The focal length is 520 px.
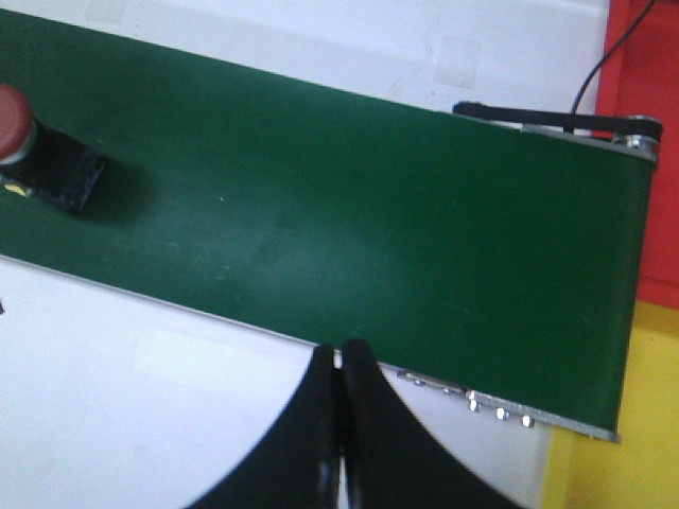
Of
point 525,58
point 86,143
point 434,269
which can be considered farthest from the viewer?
point 525,58

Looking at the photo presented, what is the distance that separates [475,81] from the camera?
0.389 m

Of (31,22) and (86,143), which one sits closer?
(86,143)

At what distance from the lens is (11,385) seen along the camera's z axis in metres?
0.352

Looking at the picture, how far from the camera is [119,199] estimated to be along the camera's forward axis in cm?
30.6

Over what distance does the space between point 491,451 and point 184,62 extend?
0.313m

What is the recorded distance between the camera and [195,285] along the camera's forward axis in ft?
0.962

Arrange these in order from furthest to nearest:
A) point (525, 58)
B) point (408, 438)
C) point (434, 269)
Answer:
1. point (525, 58)
2. point (434, 269)
3. point (408, 438)

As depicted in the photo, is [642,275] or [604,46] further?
[604,46]

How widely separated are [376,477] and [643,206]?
285 mm

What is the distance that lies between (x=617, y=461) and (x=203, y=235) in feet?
0.944

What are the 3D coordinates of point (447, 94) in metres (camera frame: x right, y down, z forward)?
(0.077, -0.110, 0.387)

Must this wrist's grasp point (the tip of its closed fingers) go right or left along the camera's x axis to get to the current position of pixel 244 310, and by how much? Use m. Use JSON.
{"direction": "left", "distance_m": 0.056}

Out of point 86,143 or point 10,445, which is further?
point 10,445

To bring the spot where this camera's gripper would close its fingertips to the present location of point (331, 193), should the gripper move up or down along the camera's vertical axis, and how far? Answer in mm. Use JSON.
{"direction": "up", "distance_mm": 61}

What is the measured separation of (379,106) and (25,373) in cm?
29.4

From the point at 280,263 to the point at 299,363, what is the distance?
93 millimetres

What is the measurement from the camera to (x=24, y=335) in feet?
1.180

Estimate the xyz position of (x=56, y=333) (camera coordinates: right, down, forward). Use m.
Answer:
(-0.197, 0.062, 0.361)

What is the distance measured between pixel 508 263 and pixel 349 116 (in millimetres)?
127

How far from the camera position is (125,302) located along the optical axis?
0.368 meters

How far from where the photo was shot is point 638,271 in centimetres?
28.6

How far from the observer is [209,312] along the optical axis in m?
0.290

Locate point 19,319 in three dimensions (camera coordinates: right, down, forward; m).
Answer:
(-0.224, 0.053, 0.363)

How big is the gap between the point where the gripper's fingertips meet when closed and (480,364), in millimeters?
178

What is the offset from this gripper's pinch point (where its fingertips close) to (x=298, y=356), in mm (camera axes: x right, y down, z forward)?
(-31, 46, 239)

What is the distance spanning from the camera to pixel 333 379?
0.095 meters
